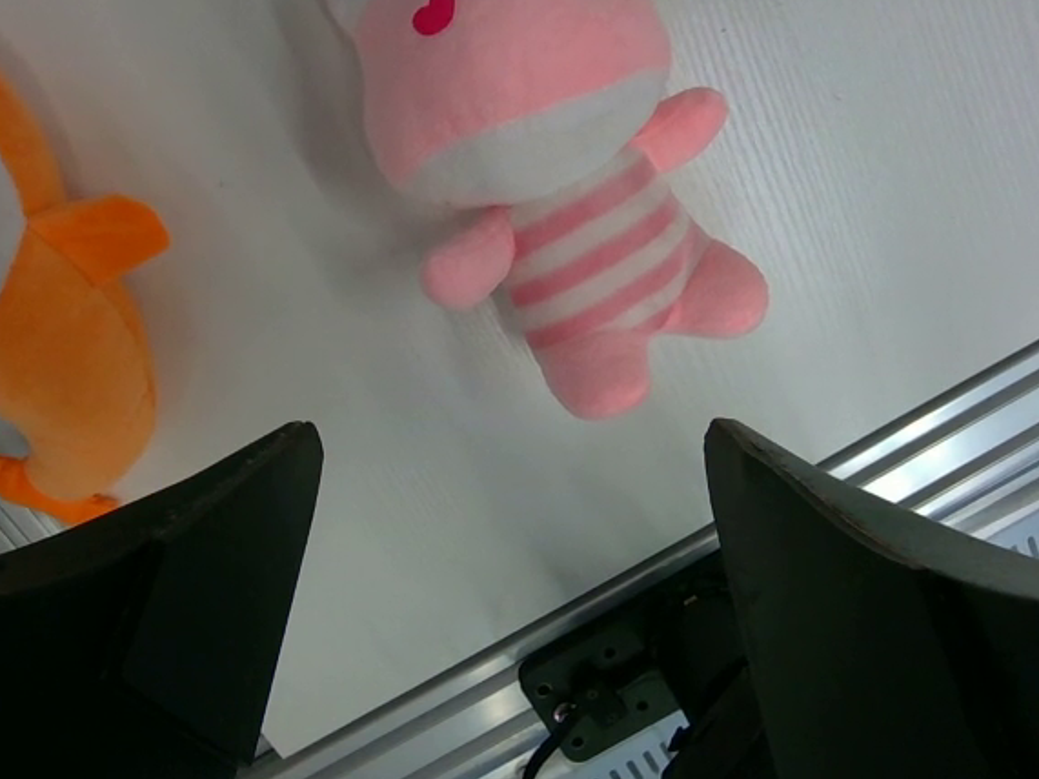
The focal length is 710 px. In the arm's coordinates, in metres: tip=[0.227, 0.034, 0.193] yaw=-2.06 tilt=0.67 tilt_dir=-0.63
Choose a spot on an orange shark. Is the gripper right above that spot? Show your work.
Orange shark: pixel (24, 330)
Spot straight below the gripper: (469, 308)
Gap right in the picture: about -0.152 m
Gap up in the picture: about 0.007 m (measured in the arm's xy plane; from this camera angle, the point appears below the landing spot)
Picture right, in the arm's axes = (cos(yaw), sin(yaw)) = (cos(-2.06), sin(-2.06)) = (-0.470, -0.883)
Picture up, in the arm's axes = (-sin(yaw), cos(yaw)) = (0.883, -0.470)
Move = gap right * picture right + gap up * picture up = -0.152 * (-0.470, -0.883) + 0.007 * (0.883, -0.470) = (0.078, 0.131) m
Goal = tip + move = (0.227, 0.034) + (0.078, 0.131) = (0.305, 0.165) m
Distance to move = sqrt(0.078^2 + 0.131^2) = 0.152 m
Lined up (within 0.02 m)? 0.152 >= 0.02, so no
